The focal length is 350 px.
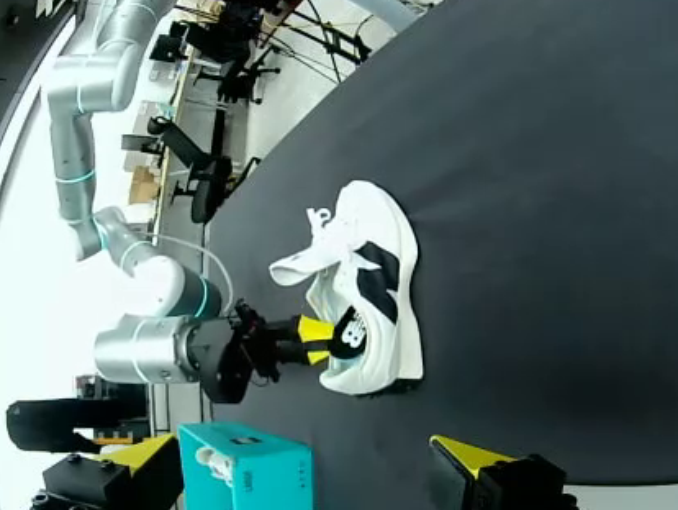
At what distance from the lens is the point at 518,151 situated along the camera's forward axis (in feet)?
1.126

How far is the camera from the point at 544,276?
30.4 cm

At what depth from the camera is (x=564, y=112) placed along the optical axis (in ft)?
0.980

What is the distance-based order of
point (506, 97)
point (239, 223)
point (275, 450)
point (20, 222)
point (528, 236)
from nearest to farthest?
1. point (528, 236)
2. point (506, 97)
3. point (275, 450)
4. point (239, 223)
5. point (20, 222)

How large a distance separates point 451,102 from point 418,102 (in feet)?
0.202

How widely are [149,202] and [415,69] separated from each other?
327.5 centimetres

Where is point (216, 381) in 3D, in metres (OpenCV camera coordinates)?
(-0.135, 0.138, 0.348)

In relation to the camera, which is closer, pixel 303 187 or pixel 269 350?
pixel 269 350

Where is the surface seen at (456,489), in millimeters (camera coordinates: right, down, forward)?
(32, 57, 70)

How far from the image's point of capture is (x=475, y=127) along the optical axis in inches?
15.45

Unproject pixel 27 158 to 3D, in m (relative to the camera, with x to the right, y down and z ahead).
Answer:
(-3.262, -1.250, 2.494)

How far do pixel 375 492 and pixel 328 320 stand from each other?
0.264 metres

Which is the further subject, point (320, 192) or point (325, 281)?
point (320, 192)

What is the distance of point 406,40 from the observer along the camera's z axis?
0.508 m

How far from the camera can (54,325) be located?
2343mm

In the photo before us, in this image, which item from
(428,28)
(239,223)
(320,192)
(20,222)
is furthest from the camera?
(20,222)

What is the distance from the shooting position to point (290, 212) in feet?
2.364

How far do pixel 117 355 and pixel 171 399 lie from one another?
10.125 ft

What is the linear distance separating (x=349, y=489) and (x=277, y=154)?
0.732 meters

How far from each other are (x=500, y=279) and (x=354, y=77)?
47.4cm

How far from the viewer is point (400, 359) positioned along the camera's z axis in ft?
1.319

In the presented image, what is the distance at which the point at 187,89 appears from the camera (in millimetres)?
3800

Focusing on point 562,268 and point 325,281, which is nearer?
point 562,268
